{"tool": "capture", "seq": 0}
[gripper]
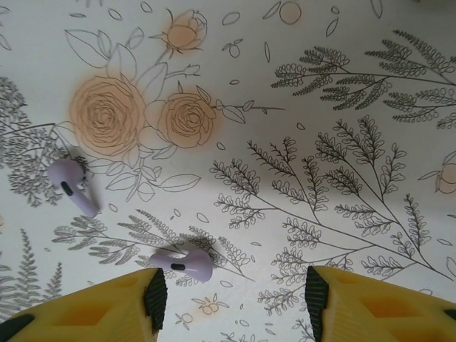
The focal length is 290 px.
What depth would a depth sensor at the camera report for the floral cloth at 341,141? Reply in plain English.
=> 5.0 inches.
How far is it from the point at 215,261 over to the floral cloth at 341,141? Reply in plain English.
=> 3.3 inches or so.
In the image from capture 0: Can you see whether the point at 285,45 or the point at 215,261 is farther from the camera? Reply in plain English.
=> Looks like the point at 215,261.
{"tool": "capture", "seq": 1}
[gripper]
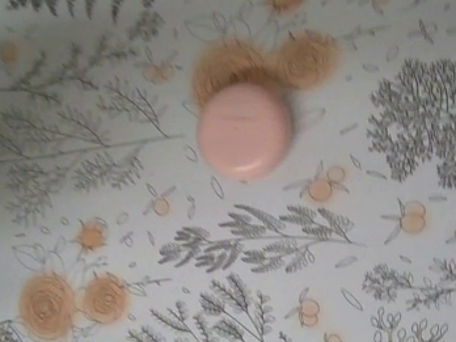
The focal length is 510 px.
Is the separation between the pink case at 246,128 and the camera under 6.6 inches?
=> No.
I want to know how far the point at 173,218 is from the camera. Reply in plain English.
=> 11.2 inches from the camera.
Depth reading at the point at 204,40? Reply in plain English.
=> Roughly 11.5 inches.
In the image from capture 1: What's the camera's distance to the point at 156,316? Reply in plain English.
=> The camera is 11.1 inches from the point at 156,316.
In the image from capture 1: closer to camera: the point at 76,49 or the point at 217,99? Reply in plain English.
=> the point at 217,99
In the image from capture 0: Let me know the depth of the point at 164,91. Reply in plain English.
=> That's 5.4 inches.
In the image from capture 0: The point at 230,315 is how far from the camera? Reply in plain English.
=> Around 5.9 inches.
